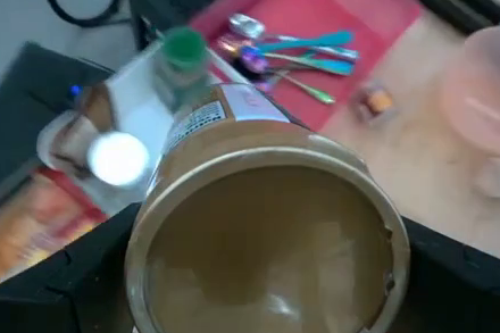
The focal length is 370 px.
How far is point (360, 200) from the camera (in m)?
0.076
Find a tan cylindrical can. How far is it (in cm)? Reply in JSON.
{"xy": [267, 265], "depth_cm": 8.6}
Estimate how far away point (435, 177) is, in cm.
45.2
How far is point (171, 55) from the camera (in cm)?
34.3
